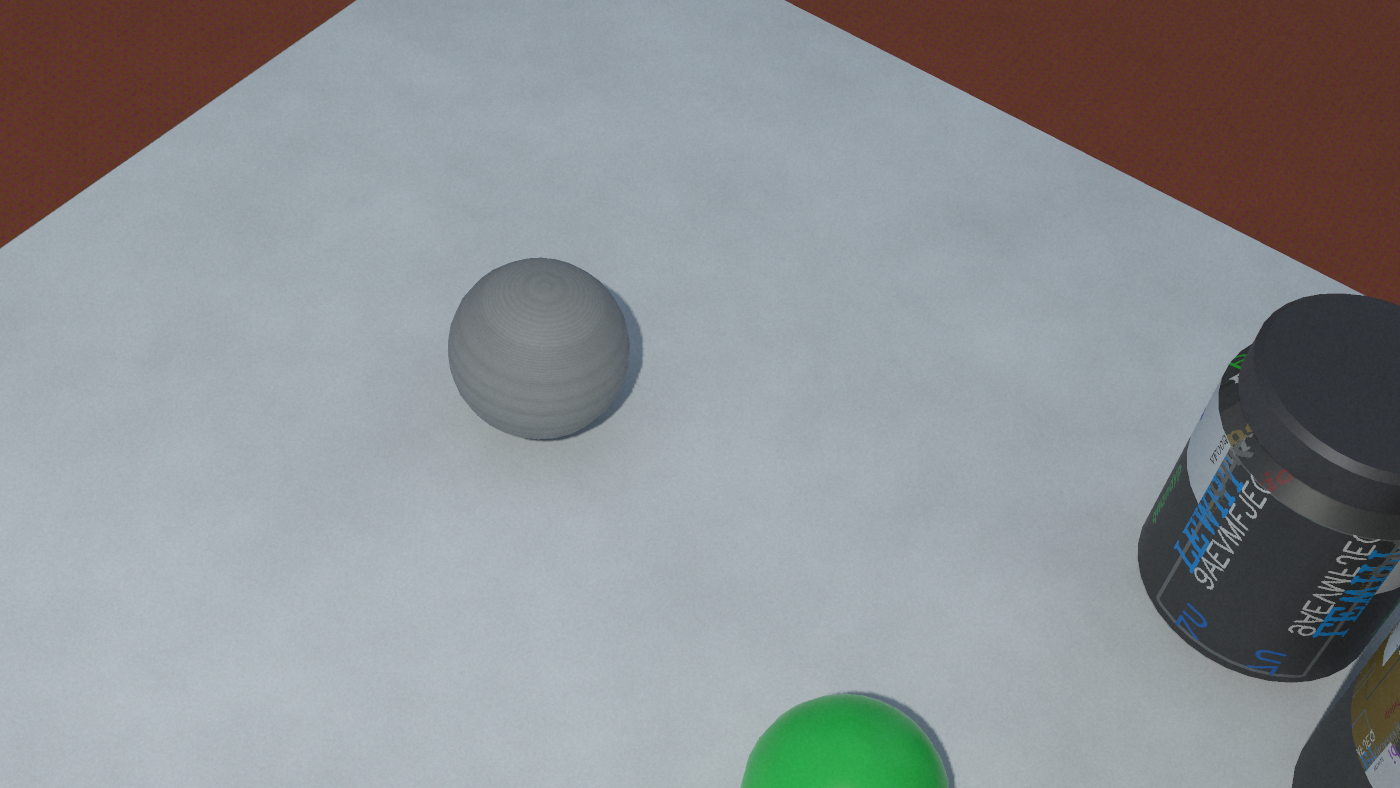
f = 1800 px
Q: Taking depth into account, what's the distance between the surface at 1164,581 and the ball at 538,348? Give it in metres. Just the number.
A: 0.186
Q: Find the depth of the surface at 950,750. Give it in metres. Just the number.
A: 0.479
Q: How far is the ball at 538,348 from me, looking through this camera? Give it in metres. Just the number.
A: 0.491
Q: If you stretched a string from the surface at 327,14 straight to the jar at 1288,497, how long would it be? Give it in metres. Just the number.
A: 1.298
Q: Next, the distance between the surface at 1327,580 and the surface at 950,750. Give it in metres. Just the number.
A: 0.107
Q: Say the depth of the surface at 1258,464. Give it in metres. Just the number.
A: 0.456
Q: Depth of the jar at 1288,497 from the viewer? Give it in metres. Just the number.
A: 0.452
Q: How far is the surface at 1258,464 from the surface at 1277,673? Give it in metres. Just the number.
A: 0.074
